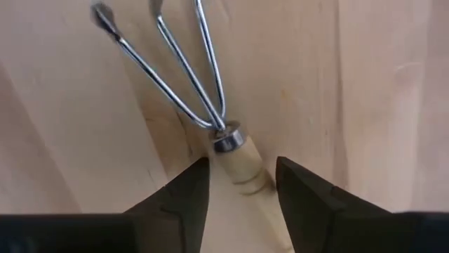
- offset from gripper axis to the hand rake at (211, 122): Left by 2cm; up by 2cm.
- estimated depth of the hand rake at (211, 122): 10cm.
